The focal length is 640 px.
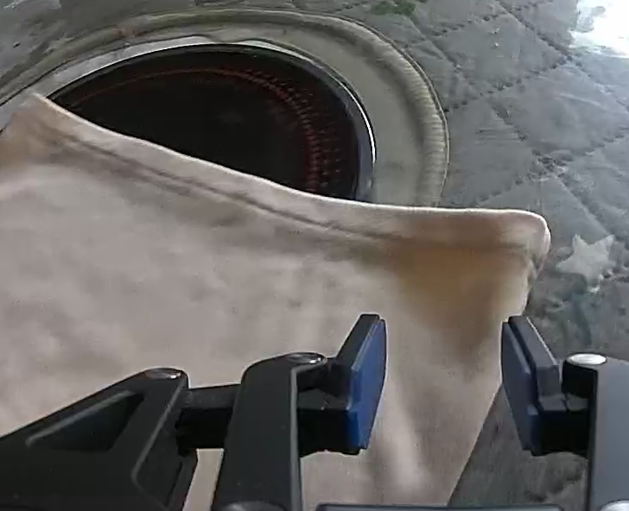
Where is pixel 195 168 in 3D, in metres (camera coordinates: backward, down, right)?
(-0.286, -0.038, -0.054)

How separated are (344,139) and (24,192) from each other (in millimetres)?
164

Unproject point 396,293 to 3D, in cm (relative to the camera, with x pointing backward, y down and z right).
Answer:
(-21.5, 1.3, 2.7)

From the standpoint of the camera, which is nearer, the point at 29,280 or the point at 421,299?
the point at 421,299

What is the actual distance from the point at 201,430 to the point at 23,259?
212 mm

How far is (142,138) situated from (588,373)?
271mm

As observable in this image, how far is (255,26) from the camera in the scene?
364 millimetres

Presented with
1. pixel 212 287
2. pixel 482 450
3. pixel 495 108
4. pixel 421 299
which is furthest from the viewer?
pixel 495 108

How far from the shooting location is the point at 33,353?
23.5cm

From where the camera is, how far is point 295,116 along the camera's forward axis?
0.301 metres

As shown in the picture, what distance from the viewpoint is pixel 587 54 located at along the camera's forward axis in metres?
0.287

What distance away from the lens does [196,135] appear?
308mm

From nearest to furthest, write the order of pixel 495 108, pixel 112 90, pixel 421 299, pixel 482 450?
1. pixel 482 450
2. pixel 421 299
3. pixel 495 108
4. pixel 112 90

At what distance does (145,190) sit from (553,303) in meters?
0.180

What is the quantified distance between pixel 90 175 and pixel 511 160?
0.196 metres

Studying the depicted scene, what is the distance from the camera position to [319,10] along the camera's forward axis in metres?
0.360

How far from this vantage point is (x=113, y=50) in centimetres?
38.4

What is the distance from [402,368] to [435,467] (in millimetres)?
34

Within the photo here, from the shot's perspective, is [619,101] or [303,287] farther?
[619,101]

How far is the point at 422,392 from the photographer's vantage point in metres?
0.188

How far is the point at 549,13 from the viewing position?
31.7cm

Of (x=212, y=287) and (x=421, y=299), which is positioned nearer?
(x=421, y=299)

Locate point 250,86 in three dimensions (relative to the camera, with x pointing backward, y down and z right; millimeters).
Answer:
(-326, -86, -35)
